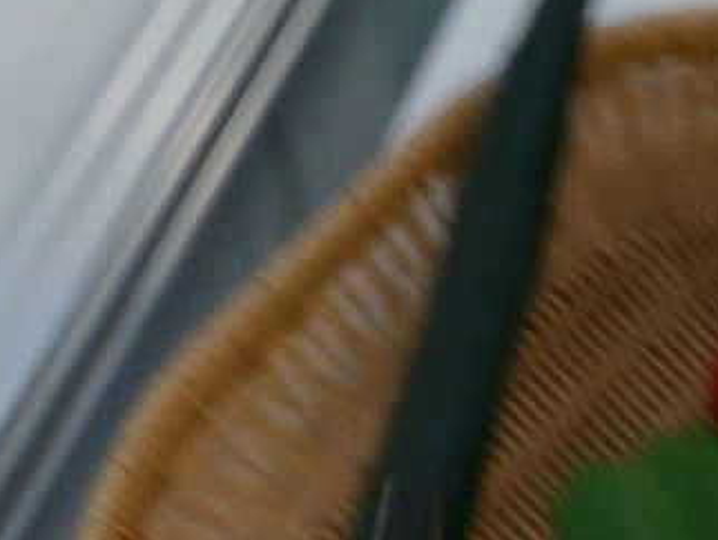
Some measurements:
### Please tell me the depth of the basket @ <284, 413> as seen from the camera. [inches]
The basket @ <284, 413> sits about 20.3 in away.

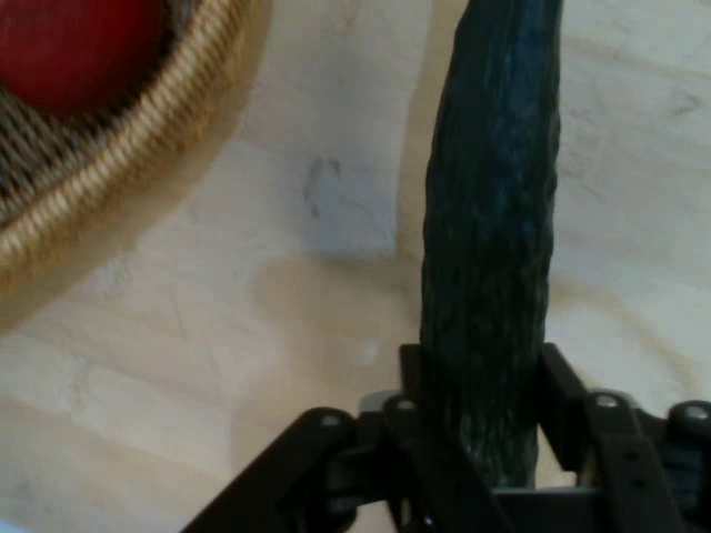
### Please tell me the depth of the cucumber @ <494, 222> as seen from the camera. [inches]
The cucumber @ <494, 222> sits about 5.9 in away.

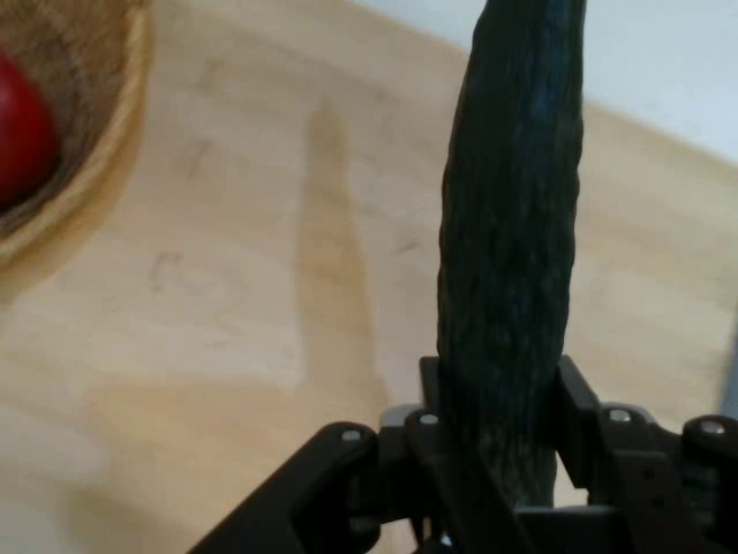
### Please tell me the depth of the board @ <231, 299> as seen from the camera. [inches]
The board @ <231, 299> sits about 13.3 in away.

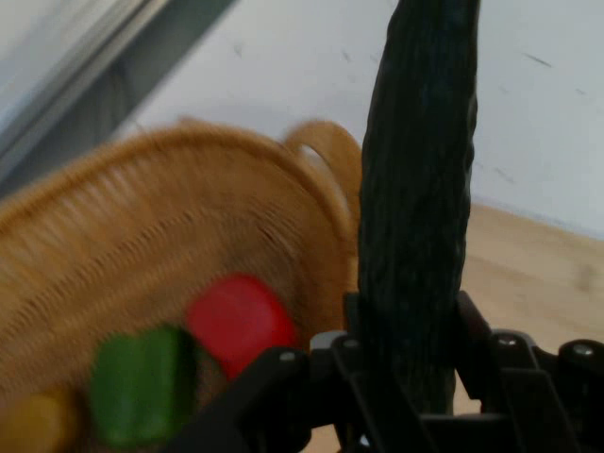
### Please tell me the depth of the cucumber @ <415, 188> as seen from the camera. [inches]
The cucumber @ <415, 188> sits about 5.9 in away.

